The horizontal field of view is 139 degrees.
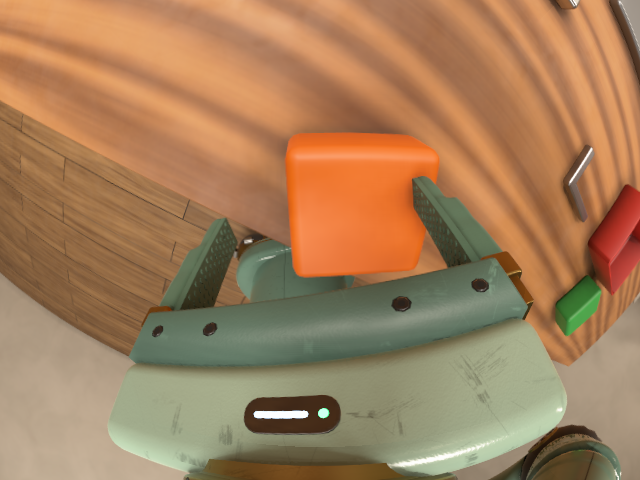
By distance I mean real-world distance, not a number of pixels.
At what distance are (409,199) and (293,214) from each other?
0.224 feet

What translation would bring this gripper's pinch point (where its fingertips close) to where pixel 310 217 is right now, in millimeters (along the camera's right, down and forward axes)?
(-5, 4, -2)

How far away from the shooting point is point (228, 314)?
0.224ft

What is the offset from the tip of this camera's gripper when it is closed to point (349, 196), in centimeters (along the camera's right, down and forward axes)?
(1.7, -0.7, -0.8)

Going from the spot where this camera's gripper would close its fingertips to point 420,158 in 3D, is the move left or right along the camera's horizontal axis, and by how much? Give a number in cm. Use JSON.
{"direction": "right", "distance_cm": 5.6}

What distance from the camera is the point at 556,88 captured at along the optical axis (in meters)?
0.14

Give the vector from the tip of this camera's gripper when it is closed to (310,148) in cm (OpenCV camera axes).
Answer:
(-0.4, -3.1, -2.0)

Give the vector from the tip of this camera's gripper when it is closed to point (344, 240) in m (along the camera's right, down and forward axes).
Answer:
(0.016, 0.017, 0.008)

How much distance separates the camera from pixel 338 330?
5.7 centimetres

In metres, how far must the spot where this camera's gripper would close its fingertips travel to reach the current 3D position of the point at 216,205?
0.09

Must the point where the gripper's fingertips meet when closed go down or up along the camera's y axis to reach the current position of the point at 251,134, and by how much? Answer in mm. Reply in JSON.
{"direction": "up", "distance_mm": 56}

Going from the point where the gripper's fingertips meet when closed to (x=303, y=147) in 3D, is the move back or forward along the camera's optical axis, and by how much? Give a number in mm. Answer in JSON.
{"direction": "back", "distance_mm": 20}

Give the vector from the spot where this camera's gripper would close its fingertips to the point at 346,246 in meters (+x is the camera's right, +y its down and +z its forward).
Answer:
(0.017, 0.021, 0.011)

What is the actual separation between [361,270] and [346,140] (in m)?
0.08

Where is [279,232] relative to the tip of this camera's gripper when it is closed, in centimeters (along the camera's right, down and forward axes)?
(-3.2, 1.1, 6.1)

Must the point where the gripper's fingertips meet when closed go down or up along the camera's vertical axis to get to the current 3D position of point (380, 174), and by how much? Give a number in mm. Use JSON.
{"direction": "up", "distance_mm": 19}

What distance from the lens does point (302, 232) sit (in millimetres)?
155

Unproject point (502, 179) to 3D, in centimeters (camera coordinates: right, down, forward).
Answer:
(16.5, -5.5, 19.5)

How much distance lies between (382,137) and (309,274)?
10.1 centimetres

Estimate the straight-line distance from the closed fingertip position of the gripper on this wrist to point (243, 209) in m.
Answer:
0.08
